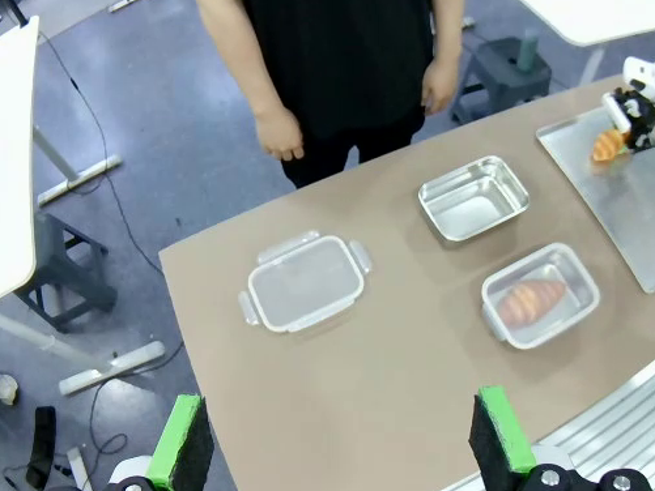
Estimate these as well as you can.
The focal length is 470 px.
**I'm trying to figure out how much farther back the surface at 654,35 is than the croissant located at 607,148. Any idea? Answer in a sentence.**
The depth of the surface at 654,35 exceeds that of the croissant located at 607,148 by 144 cm.

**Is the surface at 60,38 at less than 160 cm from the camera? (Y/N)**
N

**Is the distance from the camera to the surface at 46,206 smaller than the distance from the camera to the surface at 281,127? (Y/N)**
N

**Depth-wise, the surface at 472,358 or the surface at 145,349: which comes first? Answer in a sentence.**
Of the surface at 472,358 and the surface at 145,349, the lower depth value goes to the surface at 472,358.

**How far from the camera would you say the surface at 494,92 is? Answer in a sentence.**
The depth of the surface at 494,92 is 164 cm.

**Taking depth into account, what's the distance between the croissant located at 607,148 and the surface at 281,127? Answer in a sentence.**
The distance from the croissant located at 607,148 to the surface at 281,127 is 67 cm.

